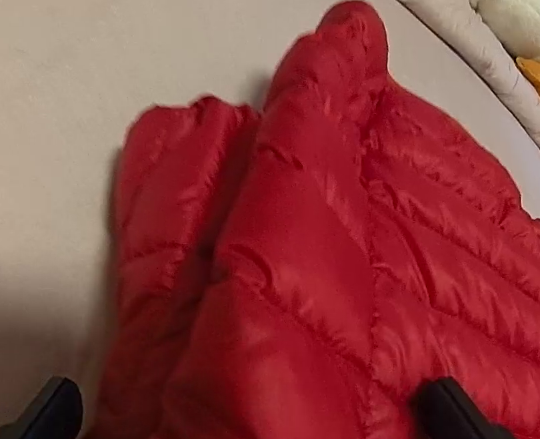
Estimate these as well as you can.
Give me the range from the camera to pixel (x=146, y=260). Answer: 0.117 m or so.
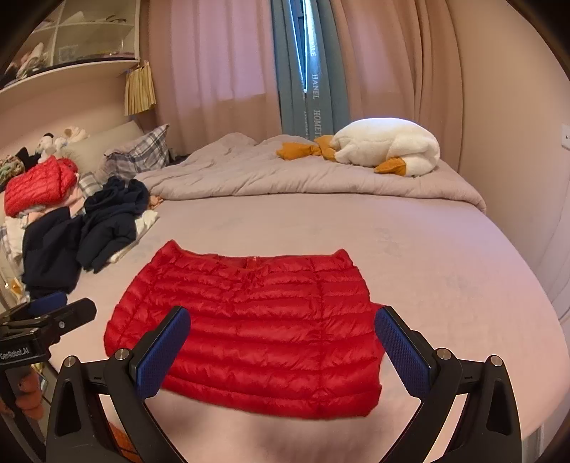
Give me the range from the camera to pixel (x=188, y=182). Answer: 0.896 m or so.
